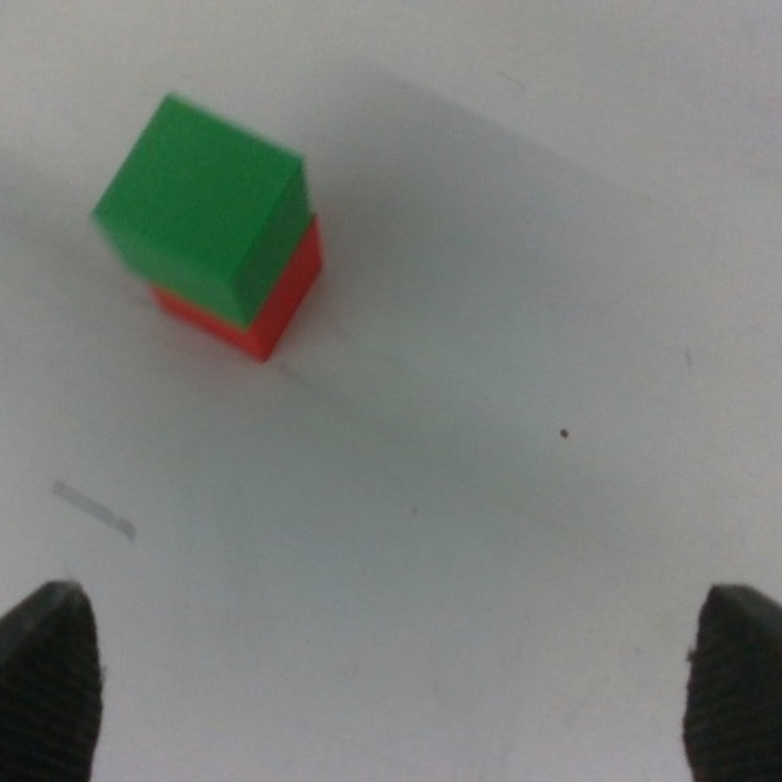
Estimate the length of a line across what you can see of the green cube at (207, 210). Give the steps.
Actual span ≈ 6.3 cm
Endpoints: (122, 168), (289, 251)
Span in the image = sqrt((289 - 122)^2 + (251 - 168)^2) = 186 px
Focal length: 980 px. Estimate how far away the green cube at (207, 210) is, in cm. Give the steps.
Distance from the camera = focal length * actual span / span in the image = 980 * 6.3 / 186 = 33.2 cm
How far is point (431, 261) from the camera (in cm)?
41.4
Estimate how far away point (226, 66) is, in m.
0.434
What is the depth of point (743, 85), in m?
0.437
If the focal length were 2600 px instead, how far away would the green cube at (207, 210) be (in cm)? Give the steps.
Distance from the camera = focal length * actual span / span in the image = 2600 * 6.3 / 186 = 88.1 cm
